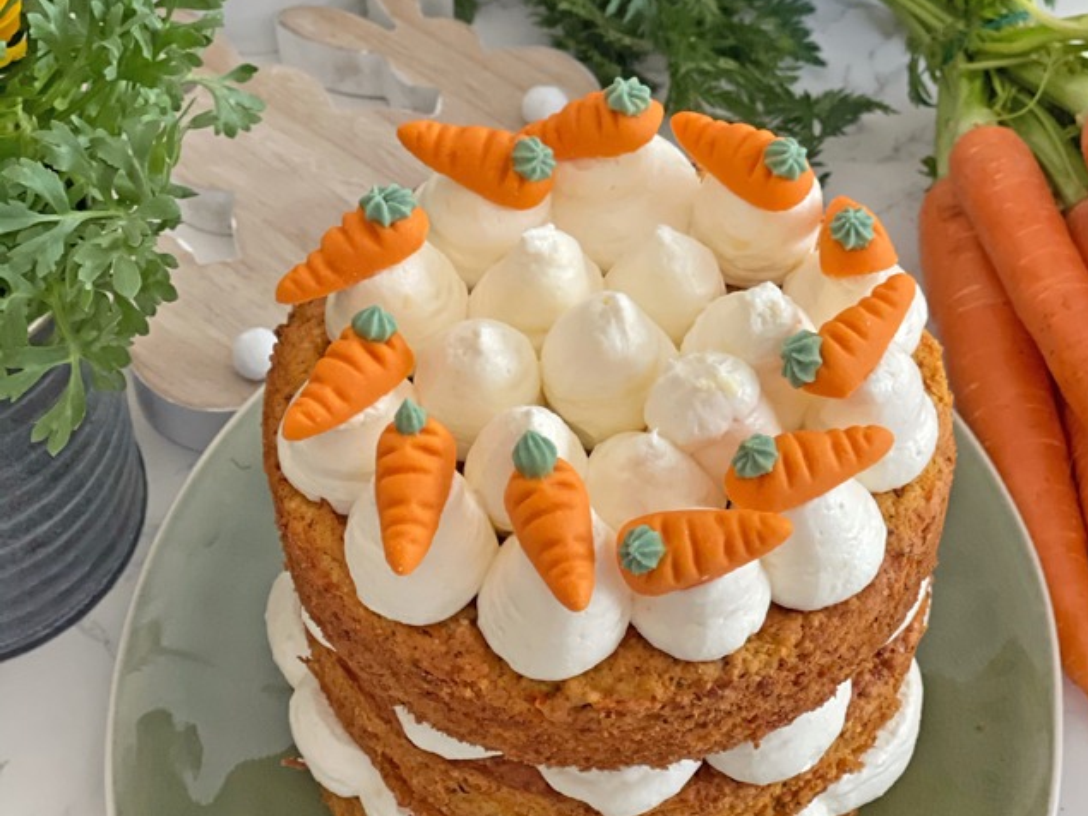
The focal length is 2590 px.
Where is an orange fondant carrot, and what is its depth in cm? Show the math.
Position in the image: (694, 546)
Endpoints: (619, 561), (790, 525)
Span in pixels = √((790 − 619)² + (561 − 525)²) = 175 px
Actual span ≈ 3.9 cm
Distance from the camera = focal length × actual span ÷ span in pixels = 2590 × 3.9 ÷ 175 = 57.7 cm
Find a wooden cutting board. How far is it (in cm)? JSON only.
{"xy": [316, 167], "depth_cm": 83.3}
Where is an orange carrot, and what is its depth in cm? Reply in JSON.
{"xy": [1013, 427], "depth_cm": 77.8}
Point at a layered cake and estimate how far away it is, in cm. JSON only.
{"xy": [607, 518], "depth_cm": 60.7}
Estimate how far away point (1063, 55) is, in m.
0.818
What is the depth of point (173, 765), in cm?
69.2
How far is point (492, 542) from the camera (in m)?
0.612
